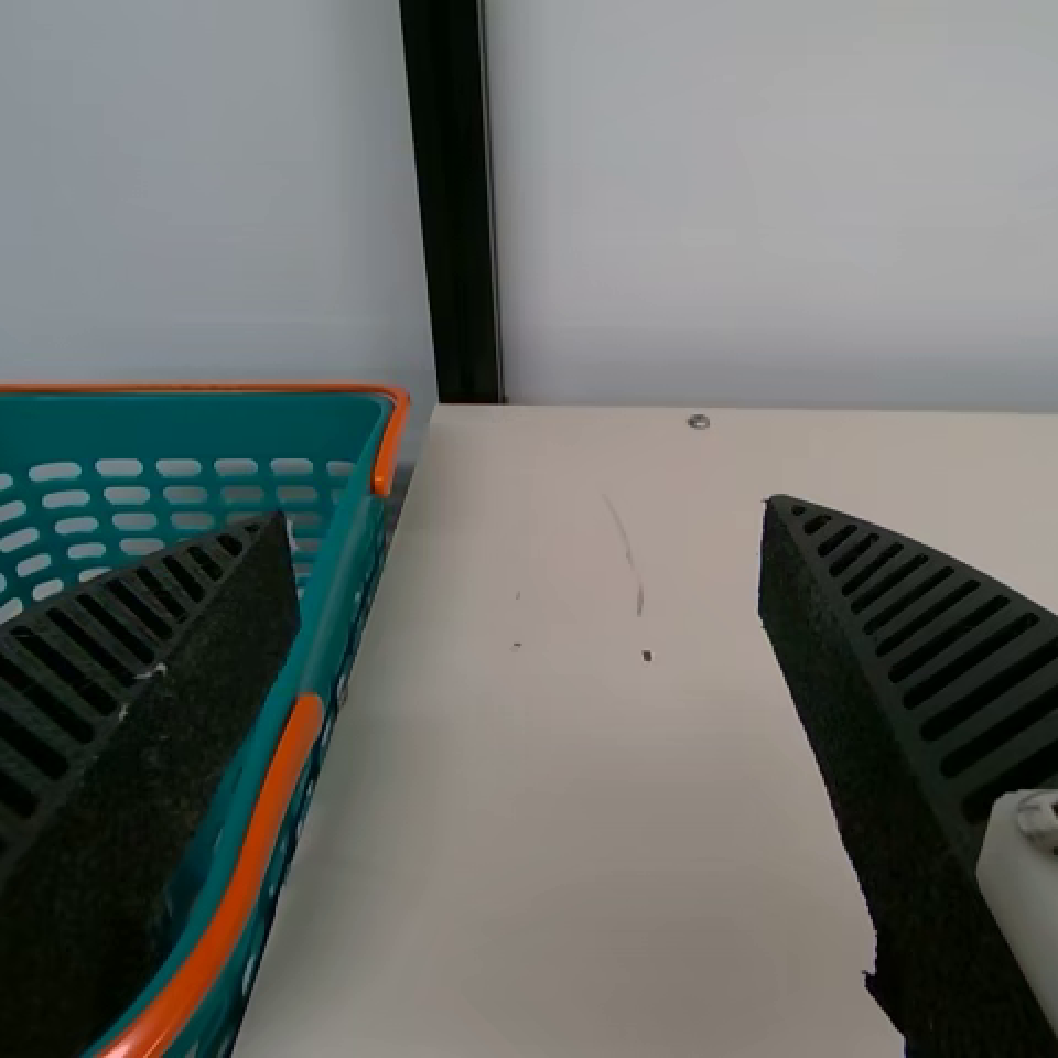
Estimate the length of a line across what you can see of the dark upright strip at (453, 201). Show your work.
True size ~ 4.2 cm
Edge pixels: (420, 203), (492, 199)
Size in the image = sqrt((492 - 420)**2 + (203 - 199)**2) = 72 px
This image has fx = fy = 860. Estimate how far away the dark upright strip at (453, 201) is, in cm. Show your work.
Depth = focal length * true size / size in the image = 860 * 4.2 / 72 = 50.2 cm
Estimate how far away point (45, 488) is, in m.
0.509
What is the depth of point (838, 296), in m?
0.564
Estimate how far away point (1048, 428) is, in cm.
55.5
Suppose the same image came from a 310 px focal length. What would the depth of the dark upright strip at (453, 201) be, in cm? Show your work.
Depth = focal length * true size / size in the image = 310 * 4.2 / 72 = 18.1 cm
